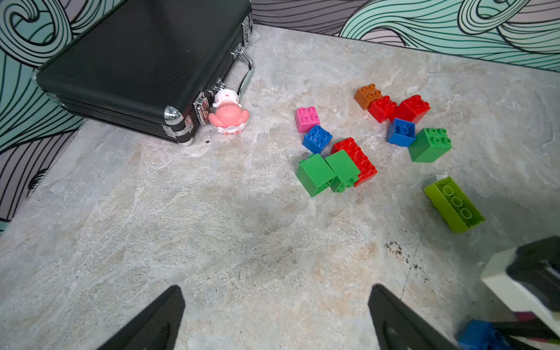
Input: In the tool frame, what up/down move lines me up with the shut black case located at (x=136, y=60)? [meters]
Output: 0.102 meters up
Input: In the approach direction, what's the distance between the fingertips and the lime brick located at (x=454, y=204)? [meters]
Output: 0.151 meters
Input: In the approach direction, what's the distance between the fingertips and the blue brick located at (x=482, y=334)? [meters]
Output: 0.047 meters
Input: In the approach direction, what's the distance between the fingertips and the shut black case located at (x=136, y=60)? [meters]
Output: 0.257 meters
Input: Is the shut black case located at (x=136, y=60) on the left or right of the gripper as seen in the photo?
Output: left
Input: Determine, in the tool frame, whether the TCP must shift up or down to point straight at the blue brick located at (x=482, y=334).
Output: down
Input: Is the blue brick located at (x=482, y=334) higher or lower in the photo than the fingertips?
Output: lower
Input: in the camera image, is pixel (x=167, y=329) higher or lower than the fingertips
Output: lower
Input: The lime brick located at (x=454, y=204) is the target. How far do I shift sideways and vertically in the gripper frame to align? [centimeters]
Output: 23.3 centimeters to the right, then 5.6 centimeters down
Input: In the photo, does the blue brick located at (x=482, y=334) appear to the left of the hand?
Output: no
